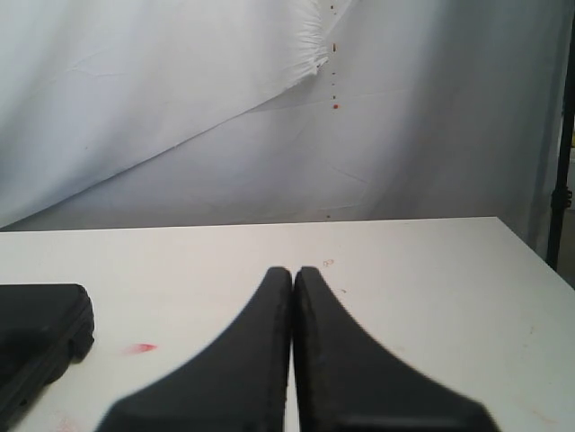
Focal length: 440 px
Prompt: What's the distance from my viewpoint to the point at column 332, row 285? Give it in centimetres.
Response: 53.7 centimeters.

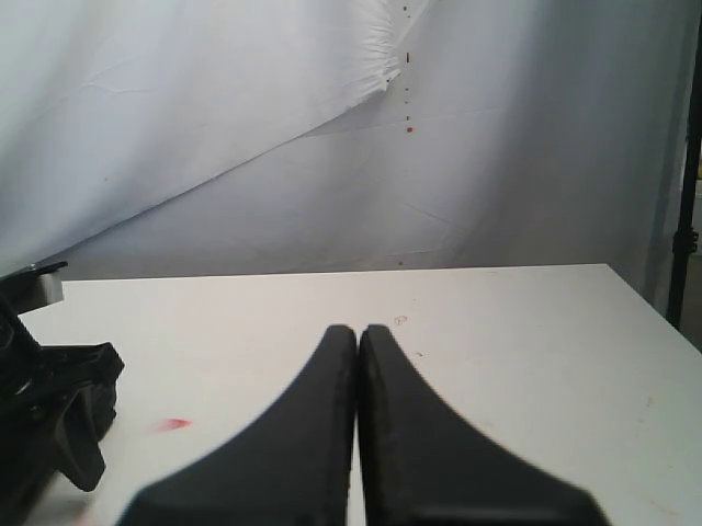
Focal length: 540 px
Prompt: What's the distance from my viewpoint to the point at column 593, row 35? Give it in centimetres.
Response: 83.5 centimeters.

